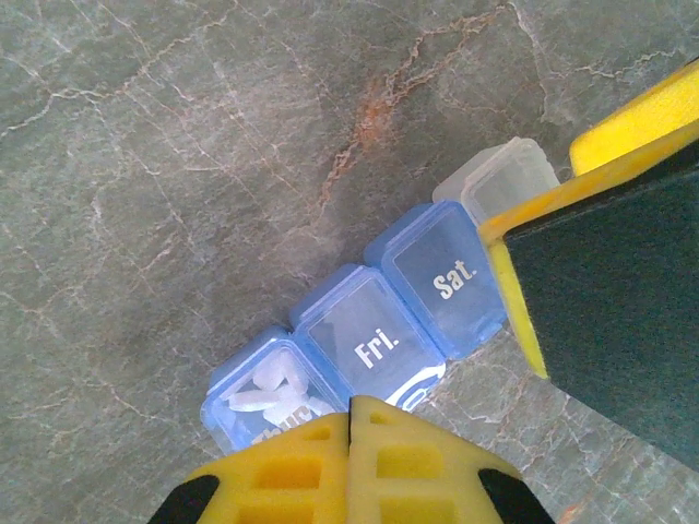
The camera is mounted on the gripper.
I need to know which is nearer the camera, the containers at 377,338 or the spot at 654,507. The containers at 377,338
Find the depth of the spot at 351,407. 8.2 cm
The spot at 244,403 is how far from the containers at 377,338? 3.8 cm
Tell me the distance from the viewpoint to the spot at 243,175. 12.0 cm
